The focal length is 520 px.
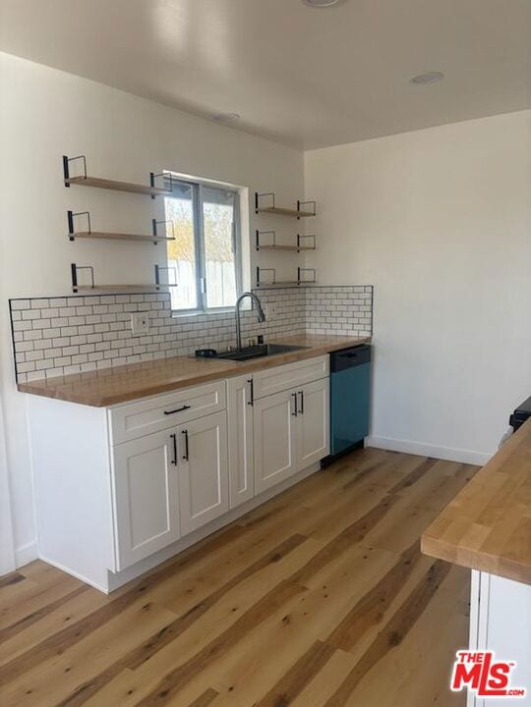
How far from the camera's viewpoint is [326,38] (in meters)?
2.28

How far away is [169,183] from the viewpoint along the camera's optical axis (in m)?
3.21

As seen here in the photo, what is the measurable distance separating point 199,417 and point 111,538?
70cm

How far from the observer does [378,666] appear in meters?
1.90

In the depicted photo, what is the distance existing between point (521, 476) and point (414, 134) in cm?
315

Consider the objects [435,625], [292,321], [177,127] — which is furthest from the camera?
[292,321]

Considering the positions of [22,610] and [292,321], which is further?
[292,321]

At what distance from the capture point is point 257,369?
305 cm

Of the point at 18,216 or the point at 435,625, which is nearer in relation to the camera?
the point at 435,625

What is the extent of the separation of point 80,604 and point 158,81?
8.51ft

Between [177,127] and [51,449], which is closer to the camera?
[51,449]

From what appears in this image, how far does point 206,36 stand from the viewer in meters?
2.24

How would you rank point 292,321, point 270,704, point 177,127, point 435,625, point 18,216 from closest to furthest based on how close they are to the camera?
point 270,704
point 435,625
point 18,216
point 177,127
point 292,321

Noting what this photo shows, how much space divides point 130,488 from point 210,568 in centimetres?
61

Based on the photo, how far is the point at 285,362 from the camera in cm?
328

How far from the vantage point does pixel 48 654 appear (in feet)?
6.59

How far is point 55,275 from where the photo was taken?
263 cm

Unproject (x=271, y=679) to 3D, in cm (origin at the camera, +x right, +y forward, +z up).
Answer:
(2, 186, -116)

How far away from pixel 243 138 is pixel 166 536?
2.73 metres

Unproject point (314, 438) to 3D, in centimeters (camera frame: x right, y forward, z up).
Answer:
(34, 364, -59)

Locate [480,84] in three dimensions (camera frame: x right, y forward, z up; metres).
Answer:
(1.20, 2.90, 1.50)

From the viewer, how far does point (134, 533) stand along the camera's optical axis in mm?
2373

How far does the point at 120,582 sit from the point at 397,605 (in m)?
1.26
